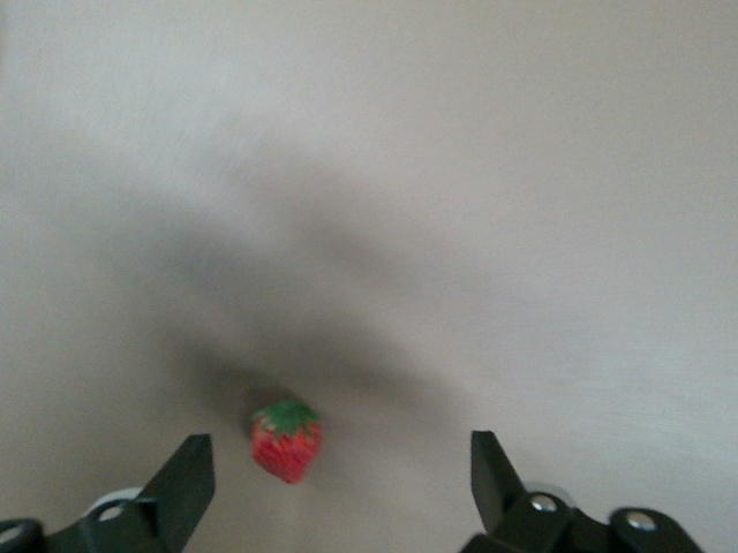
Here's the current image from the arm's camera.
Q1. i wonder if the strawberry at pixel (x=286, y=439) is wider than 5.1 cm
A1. No.

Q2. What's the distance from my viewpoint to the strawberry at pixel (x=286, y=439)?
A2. Roughly 20.4 cm.

